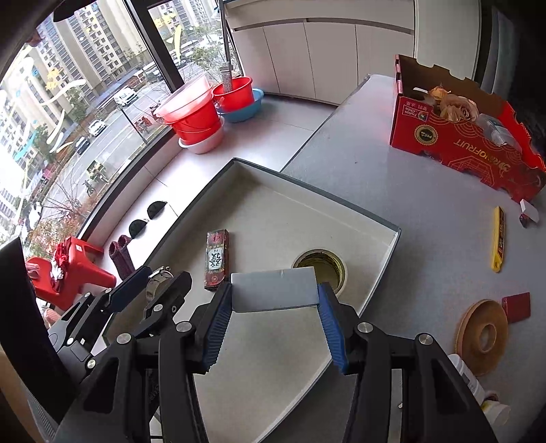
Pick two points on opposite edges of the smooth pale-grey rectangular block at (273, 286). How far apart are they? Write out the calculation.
True size ~ 2.3 cm
Endpoints: (272, 270), (275, 309)
Size in pixels = sqrt((275 - 272)**2 + (309 - 270)**2) = 39 px
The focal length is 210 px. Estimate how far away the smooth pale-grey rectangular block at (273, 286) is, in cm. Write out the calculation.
Depth = focal length * true size / size in pixels = 210 * 2.3 / 39 = 12.4 cm
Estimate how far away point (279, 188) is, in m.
0.23
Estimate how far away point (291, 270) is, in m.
0.12
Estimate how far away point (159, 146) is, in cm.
115.2
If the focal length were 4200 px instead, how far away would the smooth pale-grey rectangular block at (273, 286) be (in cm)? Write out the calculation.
Depth = focal length * true size / size in pixels = 4200 * 2.3 / 39 = 247.7 cm
